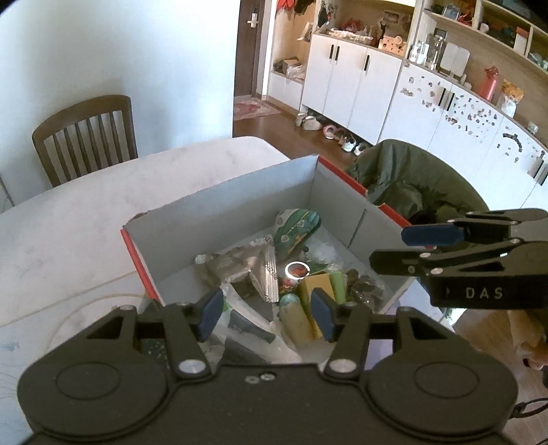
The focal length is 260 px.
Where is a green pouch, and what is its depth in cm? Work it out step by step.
Location: (298, 228)
Endpoints: (273, 245), (309, 210)
Span in the image = √((309 − 273)² + (245 − 210)²) = 50 px
Real span ≈ 6.5 cm
Depth = focal length × real span ÷ span in the image = 260 × 6.5 ÷ 50 = 33.8 cm
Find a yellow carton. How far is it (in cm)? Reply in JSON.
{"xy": [317, 280], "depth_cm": 28.1}
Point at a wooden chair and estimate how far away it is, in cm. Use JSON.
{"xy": [85, 114], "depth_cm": 73.7}
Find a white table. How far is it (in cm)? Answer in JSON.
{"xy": [103, 212], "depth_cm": 37.8}
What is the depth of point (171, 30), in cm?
77.6
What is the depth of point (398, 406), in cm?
4.1
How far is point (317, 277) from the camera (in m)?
0.282
